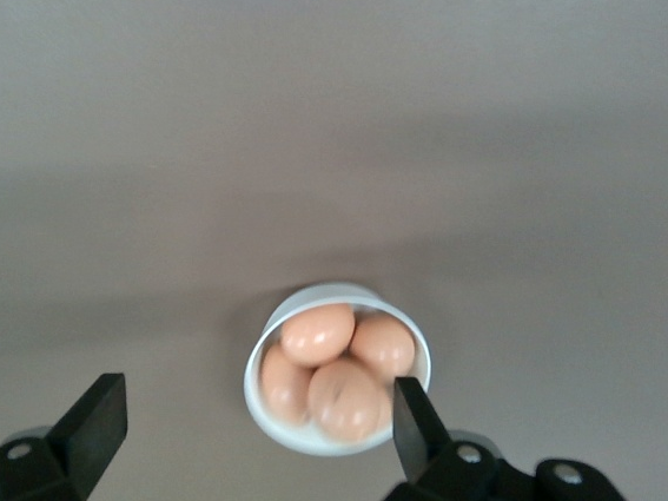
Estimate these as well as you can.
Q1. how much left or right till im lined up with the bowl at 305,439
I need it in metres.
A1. right 0.020 metres

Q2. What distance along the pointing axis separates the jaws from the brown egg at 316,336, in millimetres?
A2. approximately 110 millimetres

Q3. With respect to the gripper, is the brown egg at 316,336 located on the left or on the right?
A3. right

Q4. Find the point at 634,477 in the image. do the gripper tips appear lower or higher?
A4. higher

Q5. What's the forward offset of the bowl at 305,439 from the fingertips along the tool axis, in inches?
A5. approximately 4.9 inches

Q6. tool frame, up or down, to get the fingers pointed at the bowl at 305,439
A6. down

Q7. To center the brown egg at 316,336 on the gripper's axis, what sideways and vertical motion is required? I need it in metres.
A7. right 0.025 metres; down 0.024 metres

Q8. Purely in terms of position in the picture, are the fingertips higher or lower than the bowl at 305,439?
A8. higher

